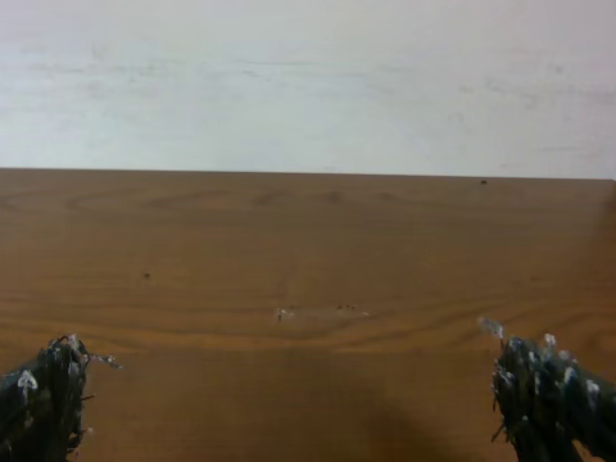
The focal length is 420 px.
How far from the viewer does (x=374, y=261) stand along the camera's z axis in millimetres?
441

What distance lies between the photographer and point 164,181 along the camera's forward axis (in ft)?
1.86

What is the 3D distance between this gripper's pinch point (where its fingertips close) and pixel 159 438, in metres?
0.20

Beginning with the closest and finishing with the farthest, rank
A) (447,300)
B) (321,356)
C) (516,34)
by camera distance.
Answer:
(321,356), (447,300), (516,34)

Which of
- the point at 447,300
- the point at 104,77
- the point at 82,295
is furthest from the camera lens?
the point at 104,77

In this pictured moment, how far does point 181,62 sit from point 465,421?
0.50 m

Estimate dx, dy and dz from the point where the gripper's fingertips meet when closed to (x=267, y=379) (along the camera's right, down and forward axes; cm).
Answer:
(-2.3, 7.3, 20.6)

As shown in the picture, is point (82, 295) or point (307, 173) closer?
point (82, 295)

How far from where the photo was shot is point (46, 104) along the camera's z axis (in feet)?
1.75

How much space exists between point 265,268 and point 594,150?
55.8 cm

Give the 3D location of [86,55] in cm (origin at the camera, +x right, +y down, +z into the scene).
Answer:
(-28.3, -22.4, 50.9)

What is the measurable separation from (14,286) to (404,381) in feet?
1.13

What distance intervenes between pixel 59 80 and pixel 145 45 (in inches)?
4.94

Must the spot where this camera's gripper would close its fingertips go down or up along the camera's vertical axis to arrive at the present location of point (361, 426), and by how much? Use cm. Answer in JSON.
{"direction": "down", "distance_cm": 9.3}

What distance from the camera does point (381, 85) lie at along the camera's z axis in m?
0.57

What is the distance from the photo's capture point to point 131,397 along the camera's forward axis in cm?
27.6

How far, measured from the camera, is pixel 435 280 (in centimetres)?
42.0

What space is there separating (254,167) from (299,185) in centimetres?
7.4

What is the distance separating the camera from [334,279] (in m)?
0.41

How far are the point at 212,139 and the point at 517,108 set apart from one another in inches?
17.11

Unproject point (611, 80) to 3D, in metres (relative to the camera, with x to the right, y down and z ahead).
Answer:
(0.422, -0.210, 0.605)

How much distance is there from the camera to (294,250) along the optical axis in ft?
1.46

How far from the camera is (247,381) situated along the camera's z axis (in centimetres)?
29.7

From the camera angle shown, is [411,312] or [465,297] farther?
[465,297]

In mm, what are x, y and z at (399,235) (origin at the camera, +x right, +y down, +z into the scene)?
(105, 5, 490)

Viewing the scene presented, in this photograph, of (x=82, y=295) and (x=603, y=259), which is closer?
(x=82, y=295)

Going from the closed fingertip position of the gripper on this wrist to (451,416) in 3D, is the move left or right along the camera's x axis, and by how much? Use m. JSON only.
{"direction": "right", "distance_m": 0.103}
